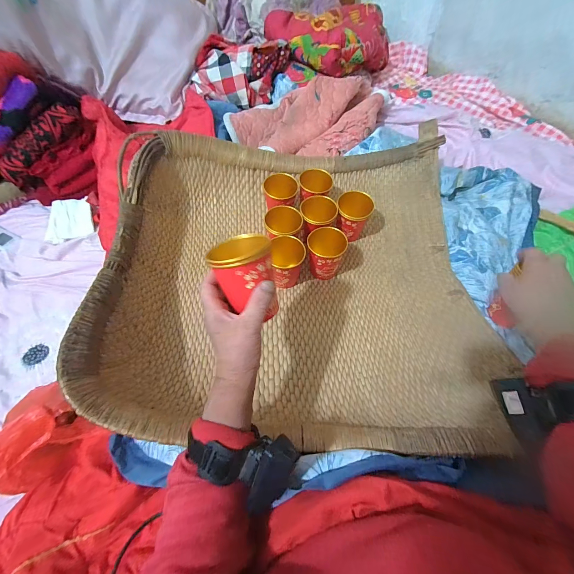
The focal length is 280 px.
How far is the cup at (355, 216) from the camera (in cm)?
57.2
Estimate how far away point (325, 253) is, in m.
0.50
